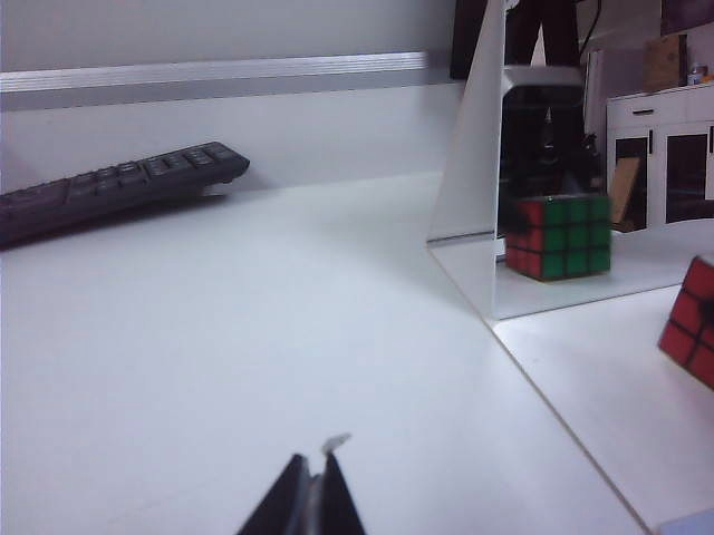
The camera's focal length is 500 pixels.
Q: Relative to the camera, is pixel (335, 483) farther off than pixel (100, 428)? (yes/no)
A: No.
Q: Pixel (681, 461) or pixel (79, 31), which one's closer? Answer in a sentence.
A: It's pixel (681, 461).
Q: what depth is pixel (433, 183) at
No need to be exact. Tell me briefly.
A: Close to 20 inches.
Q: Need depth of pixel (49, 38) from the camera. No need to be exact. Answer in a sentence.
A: Pixel (49, 38) sits about 18 inches away.
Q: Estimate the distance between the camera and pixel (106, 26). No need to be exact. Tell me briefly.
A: Around 19 inches.
